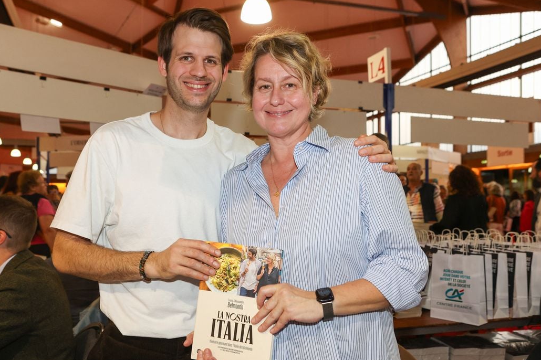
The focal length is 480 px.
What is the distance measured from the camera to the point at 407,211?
1.40 meters

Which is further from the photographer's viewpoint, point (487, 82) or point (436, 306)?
point (487, 82)

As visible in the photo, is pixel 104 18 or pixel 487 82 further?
pixel 487 82

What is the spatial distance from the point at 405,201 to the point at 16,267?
194 centimetres

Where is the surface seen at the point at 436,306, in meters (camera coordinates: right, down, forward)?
(1.09, 0.83, 3.15)

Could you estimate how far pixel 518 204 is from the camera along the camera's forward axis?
1055 cm

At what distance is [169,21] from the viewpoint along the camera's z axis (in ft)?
6.01

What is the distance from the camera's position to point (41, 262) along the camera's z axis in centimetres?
248

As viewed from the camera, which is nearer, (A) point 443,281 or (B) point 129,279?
(B) point 129,279

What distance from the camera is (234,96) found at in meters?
5.50

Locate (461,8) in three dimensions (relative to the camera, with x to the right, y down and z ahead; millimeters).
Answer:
(6020, -5413, 15351)

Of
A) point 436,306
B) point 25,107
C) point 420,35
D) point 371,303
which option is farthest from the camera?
point 420,35

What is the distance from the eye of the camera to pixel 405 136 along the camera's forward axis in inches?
247

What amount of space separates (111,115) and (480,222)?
3910 mm

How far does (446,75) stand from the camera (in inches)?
396

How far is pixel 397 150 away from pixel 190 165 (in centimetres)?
967

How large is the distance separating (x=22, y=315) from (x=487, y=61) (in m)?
9.27

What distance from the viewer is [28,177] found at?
5533 mm

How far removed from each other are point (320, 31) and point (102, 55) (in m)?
11.0

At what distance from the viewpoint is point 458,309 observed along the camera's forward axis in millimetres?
3099

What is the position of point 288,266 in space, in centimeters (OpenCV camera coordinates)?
(5, 26, 143)

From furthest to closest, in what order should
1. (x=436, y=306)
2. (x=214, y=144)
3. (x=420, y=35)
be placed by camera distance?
(x=420, y=35), (x=436, y=306), (x=214, y=144)

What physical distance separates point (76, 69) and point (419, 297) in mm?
4158
